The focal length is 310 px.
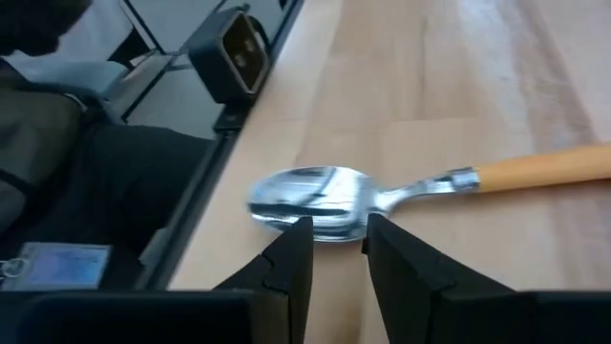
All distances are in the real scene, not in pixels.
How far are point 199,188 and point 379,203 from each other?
0.350 feet

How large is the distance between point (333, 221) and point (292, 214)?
0.055ft

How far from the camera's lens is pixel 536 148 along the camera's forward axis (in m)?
0.140

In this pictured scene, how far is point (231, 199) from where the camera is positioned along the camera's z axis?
16.8 centimetres

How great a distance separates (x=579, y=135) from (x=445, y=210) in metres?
0.073

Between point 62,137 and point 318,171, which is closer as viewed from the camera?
point 318,171

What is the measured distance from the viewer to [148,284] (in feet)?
0.482

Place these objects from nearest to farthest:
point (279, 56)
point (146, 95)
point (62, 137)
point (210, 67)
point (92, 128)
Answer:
point (210, 67), point (279, 56), point (62, 137), point (92, 128), point (146, 95)

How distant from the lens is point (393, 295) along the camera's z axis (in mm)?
79

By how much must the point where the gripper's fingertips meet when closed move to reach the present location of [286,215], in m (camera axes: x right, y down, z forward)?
(-0.019, -0.002, 0.016)

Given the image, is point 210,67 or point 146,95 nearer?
point 210,67

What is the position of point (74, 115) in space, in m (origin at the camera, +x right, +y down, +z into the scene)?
(-0.325, -0.082, 0.428)

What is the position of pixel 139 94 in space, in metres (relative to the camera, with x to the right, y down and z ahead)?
(-1.054, -0.501, 1.934)

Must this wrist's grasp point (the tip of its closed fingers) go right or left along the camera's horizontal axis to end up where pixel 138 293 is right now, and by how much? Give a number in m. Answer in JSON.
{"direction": "left", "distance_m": 0.030}

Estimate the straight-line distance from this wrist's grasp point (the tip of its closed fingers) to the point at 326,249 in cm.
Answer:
3.0

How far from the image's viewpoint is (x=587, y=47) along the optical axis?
0.170 m

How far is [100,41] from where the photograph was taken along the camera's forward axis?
6.269 feet

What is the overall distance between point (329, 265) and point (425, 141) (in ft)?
0.263

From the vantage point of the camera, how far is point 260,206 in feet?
0.423

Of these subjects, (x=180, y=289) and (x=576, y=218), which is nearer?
(x=576, y=218)

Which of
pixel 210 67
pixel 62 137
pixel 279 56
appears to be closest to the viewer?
pixel 210 67

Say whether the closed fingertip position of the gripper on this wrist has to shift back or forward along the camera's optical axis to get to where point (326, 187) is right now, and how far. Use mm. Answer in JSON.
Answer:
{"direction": "forward", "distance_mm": 20}

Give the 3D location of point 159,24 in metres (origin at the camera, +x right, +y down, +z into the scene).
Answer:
(-1.230, -1.248, 2.559)

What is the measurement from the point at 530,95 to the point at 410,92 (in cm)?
6.1

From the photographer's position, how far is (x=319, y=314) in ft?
0.390

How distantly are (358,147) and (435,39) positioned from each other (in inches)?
4.27

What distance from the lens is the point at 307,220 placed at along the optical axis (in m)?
0.100
